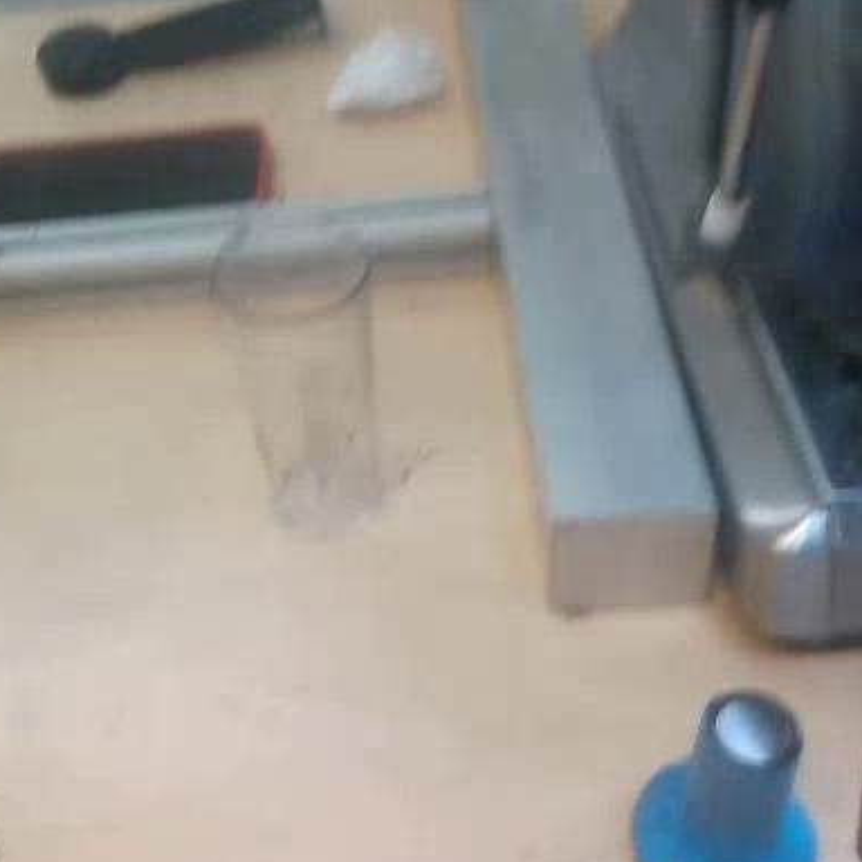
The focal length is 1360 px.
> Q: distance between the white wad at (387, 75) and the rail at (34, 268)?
It comes to 20.8 centimeters.
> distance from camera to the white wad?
67.1 centimeters, roughly.
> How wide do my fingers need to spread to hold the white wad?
Around 4.9 centimeters across.
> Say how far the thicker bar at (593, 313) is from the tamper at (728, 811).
About 19.2 centimeters, straight-line.
